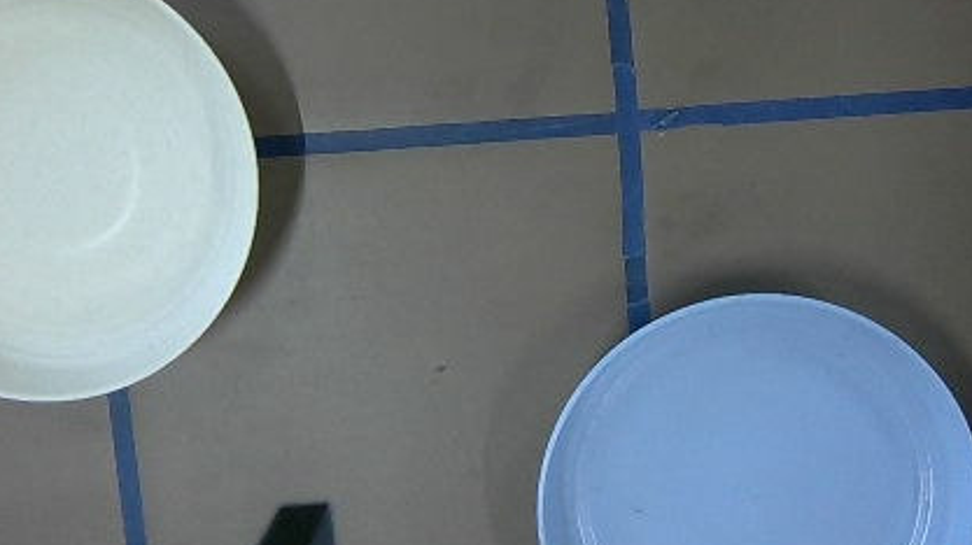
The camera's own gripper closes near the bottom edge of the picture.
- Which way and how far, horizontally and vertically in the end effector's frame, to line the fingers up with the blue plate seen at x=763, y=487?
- right by 2.9 inches, then down by 5.6 inches
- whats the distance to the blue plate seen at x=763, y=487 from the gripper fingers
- 14.7 inches
